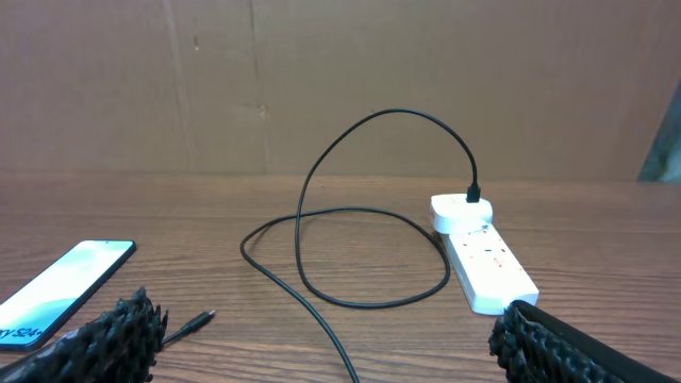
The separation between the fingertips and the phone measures 0.386 metres.
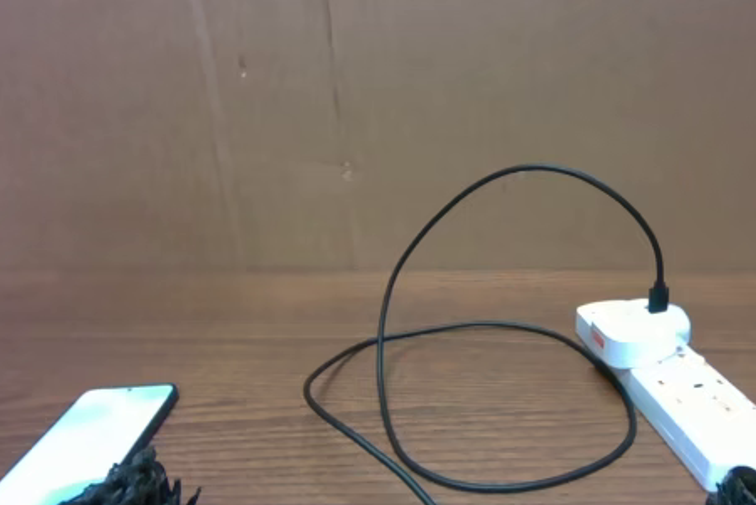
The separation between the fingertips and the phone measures 0.394 metres.
